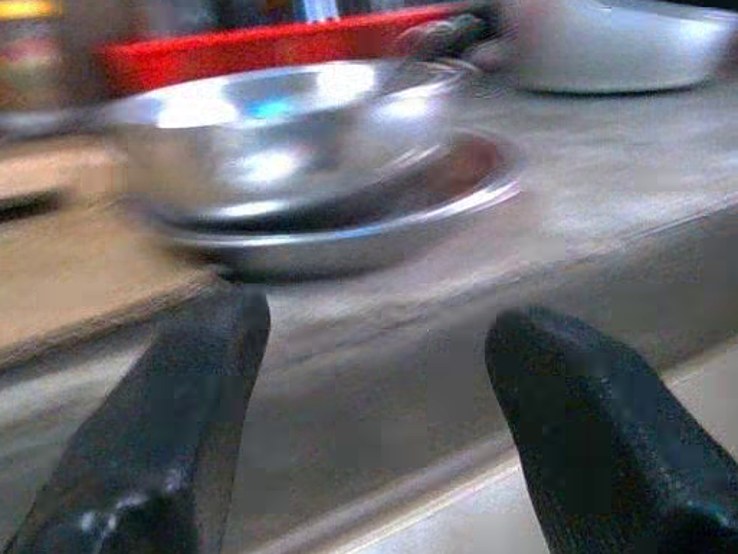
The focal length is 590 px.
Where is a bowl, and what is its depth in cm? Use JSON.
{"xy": [295, 146], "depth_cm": 18.9}
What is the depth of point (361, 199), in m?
0.21
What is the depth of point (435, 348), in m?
0.21
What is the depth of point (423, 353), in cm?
20.5
